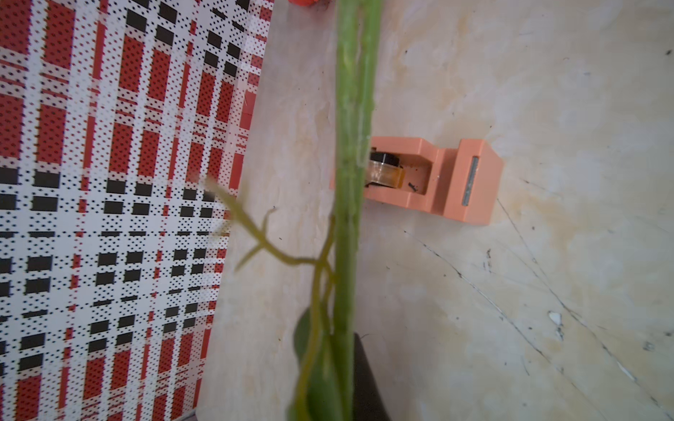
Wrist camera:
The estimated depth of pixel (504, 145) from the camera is 0.170 meters.
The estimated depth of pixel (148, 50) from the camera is 0.360 meters.
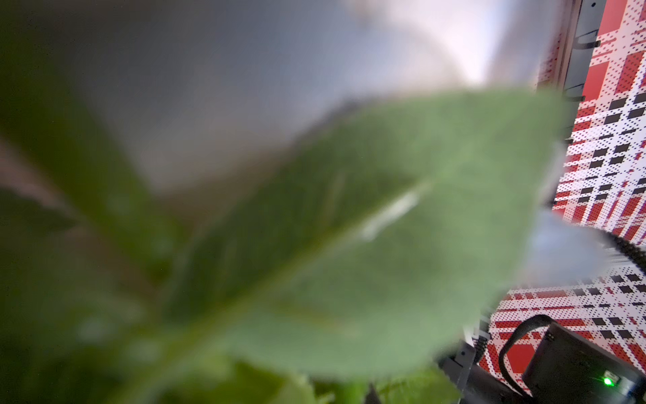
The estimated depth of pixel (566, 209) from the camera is 0.617 meters.
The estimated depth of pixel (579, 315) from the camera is 0.657 meters.
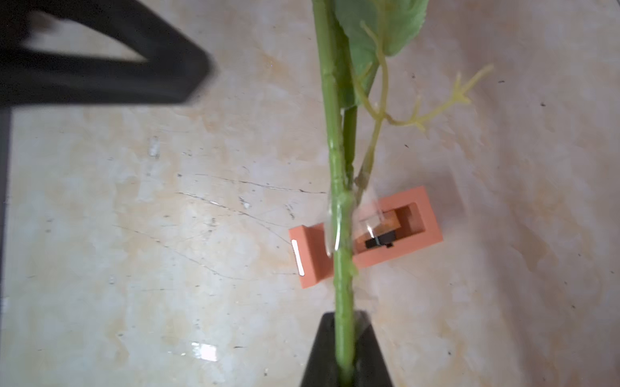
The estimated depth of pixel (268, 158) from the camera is 0.295 meters.
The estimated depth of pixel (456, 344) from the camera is 0.234 meters.
